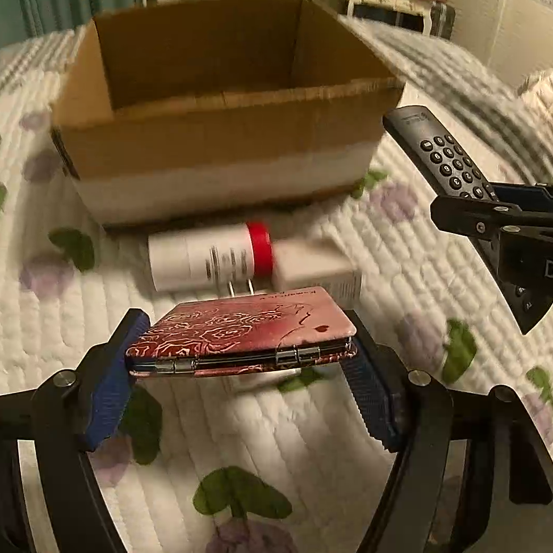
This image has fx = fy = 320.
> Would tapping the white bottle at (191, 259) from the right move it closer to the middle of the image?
no
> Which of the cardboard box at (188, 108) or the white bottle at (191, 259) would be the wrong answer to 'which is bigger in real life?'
the white bottle
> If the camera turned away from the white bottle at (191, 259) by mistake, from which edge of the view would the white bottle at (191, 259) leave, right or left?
left
